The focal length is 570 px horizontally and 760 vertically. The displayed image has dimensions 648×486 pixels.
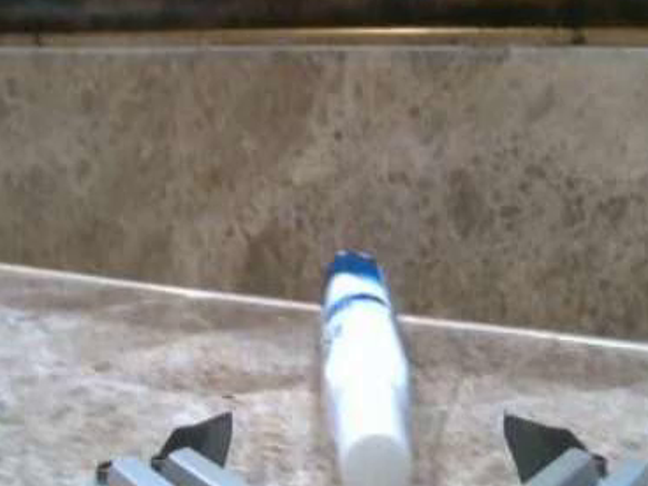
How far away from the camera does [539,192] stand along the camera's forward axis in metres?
0.315

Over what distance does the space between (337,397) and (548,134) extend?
16.9cm

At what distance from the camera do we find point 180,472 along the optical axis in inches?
5.89

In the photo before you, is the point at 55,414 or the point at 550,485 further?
the point at 55,414

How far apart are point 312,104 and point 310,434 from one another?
0.507 ft

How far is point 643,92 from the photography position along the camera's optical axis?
0.291 meters

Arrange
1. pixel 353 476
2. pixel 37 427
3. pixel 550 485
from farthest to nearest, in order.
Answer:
pixel 37 427 > pixel 353 476 > pixel 550 485

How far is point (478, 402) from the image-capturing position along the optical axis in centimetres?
27.0

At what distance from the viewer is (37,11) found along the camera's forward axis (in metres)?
0.384

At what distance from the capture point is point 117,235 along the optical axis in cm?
40.0

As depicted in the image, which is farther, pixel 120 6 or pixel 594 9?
pixel 120 6

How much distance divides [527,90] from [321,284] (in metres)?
0.149

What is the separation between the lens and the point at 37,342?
330 mm

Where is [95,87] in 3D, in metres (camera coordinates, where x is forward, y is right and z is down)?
(0.383, -0.151, -0.077)

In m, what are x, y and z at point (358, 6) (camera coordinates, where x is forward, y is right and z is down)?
(0.324, 0.019, -0.100)

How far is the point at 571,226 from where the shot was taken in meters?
0.313

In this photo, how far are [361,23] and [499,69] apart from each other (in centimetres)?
7.9

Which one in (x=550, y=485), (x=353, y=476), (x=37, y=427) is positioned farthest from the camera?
(x=37, y=427)

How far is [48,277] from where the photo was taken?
413 mm

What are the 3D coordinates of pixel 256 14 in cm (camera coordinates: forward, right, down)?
(34.4, -4.1, -10.2)

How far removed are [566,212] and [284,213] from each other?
0.545 feet

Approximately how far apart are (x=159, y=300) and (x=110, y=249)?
5.4cm
